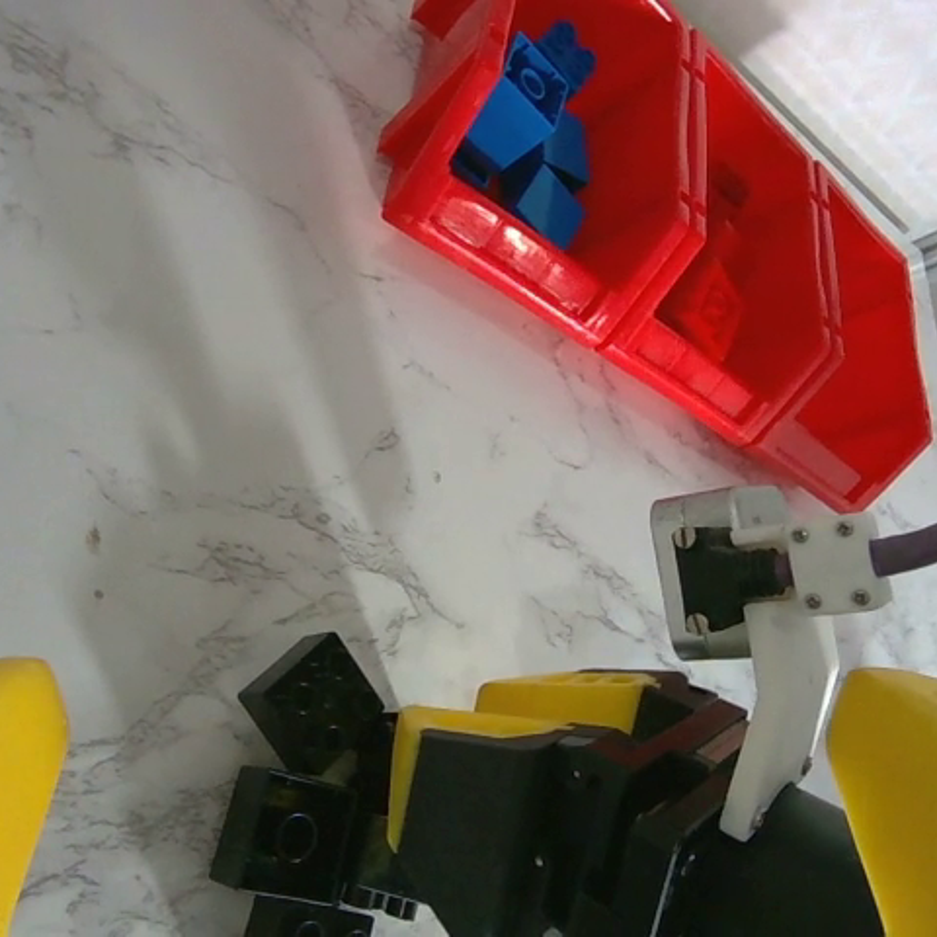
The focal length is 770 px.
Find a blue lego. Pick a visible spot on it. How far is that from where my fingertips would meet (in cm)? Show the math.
Where the fingertips would meet: pixel (446, 703), depth ≈ 9.5 cm
Blue lego: pixel (516, 118), depth ≈ 30.8 cm
Forward = object depth - fingertip depth = 30.8 - 9.5 = 21.3 cm
Right of the fingertips ≈ 3.0 cm
Down from the fingertips ≈ -17.0 cm
Total distance = √(forward² + right² + down²) = √(21.3² + 3.0² + (-17.0)²) = 27.4 cm
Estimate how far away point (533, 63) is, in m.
0.318
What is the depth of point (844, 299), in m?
0.516
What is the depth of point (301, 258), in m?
0.299
